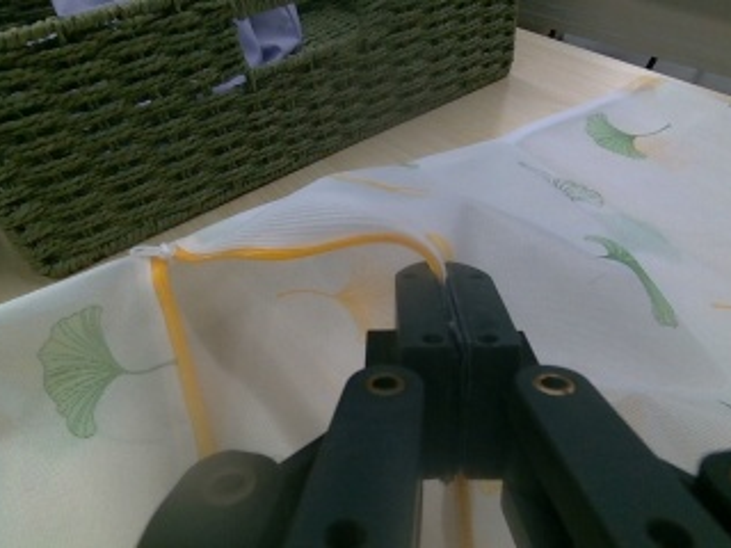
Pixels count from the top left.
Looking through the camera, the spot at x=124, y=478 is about 19.1 centimeters away.
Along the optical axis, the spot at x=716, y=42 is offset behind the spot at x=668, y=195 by 81.4 centimeters.
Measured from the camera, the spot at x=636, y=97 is 36.2 centimeters away.
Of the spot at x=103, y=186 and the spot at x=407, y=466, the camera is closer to the spot at x=407, y=466.
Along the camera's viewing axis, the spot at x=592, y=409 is 6.3 centimeters out.
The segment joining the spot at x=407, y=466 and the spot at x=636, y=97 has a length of 39.8 centimeters.
